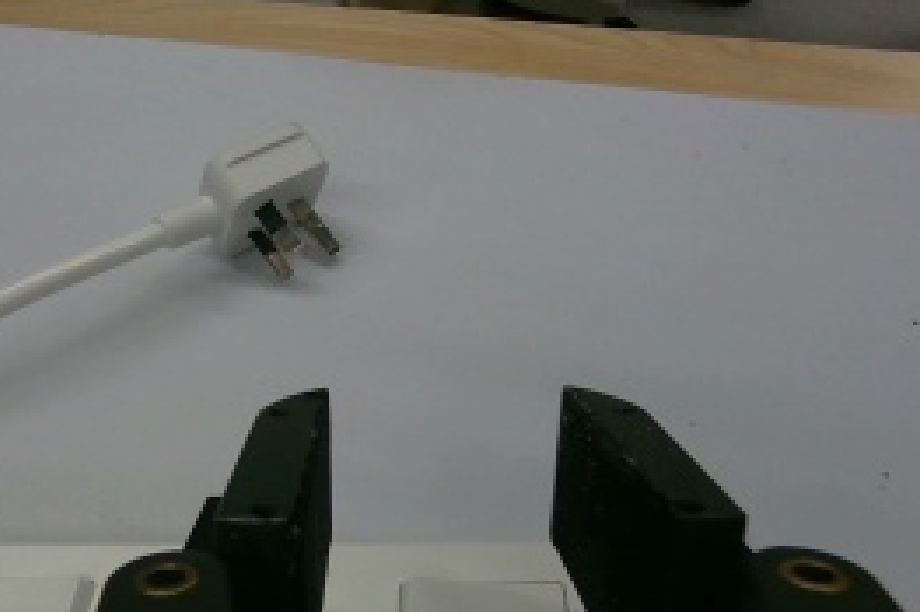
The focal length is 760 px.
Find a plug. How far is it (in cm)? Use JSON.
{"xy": [264, 176], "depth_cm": 22.1}
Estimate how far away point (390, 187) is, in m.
0.268
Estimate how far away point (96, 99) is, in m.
0.328
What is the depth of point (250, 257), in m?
0.249
